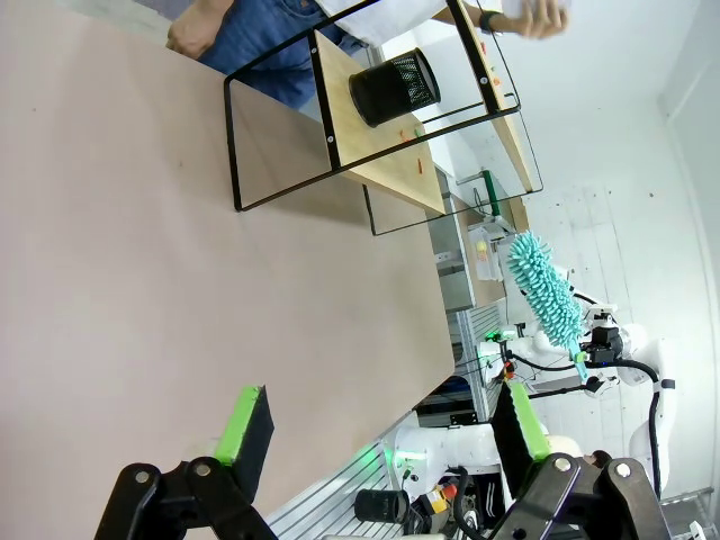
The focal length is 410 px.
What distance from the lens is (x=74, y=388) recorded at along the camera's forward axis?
10.89 inches

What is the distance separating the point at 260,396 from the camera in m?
0.128

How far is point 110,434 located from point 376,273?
61.0cm

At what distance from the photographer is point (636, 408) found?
10.460 feet

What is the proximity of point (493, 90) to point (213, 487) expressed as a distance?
0.393m

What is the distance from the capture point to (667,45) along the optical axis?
84.92 inches

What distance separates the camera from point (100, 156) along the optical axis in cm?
33.8

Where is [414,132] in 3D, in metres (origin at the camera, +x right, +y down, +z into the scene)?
(0.101, -0.266, 0.718)

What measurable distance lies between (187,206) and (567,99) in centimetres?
367.3

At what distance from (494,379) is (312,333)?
5.868ft

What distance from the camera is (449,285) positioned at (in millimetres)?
2343

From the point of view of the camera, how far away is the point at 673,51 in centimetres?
219.7

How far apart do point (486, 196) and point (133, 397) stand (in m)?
2.733

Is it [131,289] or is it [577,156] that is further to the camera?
[577,156]

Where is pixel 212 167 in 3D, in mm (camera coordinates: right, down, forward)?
(-187, -138, 480)

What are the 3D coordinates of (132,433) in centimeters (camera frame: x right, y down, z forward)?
(-20.8, 14.4, 31.4)

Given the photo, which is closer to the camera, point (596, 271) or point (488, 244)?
point (488, 244)

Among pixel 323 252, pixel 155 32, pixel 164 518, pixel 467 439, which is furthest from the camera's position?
pixel 155 32

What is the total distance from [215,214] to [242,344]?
161mm

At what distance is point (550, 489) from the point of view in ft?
0.261

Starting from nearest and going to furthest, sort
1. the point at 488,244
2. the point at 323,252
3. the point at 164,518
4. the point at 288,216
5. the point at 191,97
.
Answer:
the point at 164,518
the point at 191,97
the point at 288,216
the point at 323,252
the point at 488,244

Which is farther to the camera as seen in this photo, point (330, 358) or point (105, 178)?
point (330, 358)

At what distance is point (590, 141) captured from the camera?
3309mm
